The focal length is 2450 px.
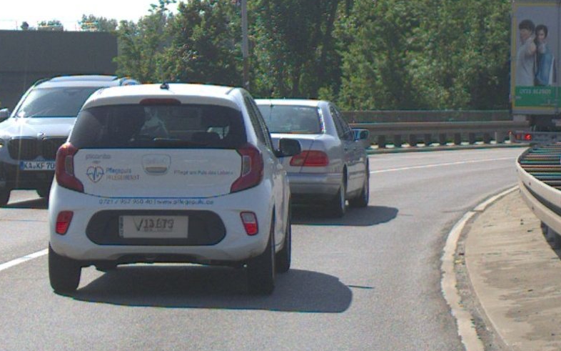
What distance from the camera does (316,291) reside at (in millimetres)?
17376

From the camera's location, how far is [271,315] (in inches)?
605

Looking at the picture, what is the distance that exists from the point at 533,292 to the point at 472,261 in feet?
12.9

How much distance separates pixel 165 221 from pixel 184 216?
6.6 inches

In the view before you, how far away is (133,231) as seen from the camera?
16.5 metres

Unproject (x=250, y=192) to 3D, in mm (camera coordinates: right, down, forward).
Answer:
(-200, 116, 16458)

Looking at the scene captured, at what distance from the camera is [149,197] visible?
1646 cm

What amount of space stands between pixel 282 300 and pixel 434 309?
1065mm

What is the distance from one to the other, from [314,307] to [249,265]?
0.62 metres

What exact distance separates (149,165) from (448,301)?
219 cm

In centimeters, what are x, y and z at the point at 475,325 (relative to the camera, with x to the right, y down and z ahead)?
(115, 88, 1463)

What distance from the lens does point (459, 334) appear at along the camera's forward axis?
14399 mm

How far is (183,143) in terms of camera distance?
1652 cm

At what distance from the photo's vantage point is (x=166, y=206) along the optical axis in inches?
647

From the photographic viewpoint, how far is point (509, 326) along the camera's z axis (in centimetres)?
1461

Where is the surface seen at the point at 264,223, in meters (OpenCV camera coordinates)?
(-0.11, 0.32, 16.47)

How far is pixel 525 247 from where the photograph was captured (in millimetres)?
21471
